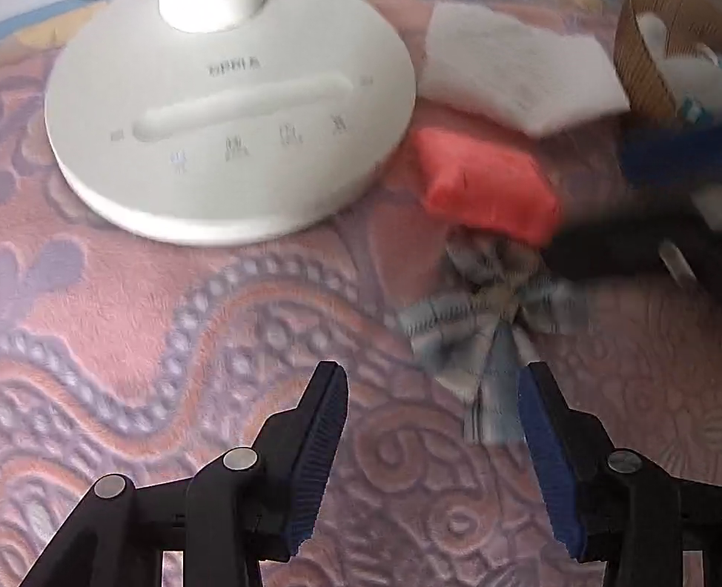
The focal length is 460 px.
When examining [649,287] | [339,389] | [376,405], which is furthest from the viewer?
[649,287]

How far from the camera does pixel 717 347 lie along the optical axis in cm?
18.1

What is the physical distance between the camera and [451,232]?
165mm

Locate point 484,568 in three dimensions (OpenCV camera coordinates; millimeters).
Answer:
(37, 93, 128)

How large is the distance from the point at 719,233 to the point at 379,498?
0.377 ft

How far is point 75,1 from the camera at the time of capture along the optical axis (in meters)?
0.177

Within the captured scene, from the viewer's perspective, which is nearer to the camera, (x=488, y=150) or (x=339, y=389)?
(x=339, y=389)

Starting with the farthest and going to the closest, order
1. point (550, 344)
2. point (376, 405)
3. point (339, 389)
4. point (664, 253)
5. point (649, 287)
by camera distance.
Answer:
point (649, 287) > point (550, 344) > point (376, 405) > point (339, 389) > point (664, 253)

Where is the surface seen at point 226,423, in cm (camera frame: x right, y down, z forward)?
(-4.0, 3.8, 12.7)

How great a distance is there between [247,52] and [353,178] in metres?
0.072

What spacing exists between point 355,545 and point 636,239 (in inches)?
4.45

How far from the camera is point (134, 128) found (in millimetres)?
136

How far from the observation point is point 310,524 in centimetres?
8.3

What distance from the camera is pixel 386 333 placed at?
0.147m

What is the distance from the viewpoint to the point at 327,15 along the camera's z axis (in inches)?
7.00

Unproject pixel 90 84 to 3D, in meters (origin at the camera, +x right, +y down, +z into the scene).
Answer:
(-0.106, -0.075, 0.138)

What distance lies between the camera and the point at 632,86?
158 millimetres

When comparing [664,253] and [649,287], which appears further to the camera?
[649,287]

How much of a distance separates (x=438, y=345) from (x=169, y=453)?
0.302 ft

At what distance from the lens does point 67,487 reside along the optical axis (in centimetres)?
10.8

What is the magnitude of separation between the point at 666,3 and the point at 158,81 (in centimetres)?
29.2

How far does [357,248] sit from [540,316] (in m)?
0.071

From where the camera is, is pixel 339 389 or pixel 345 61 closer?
pixel 339 389
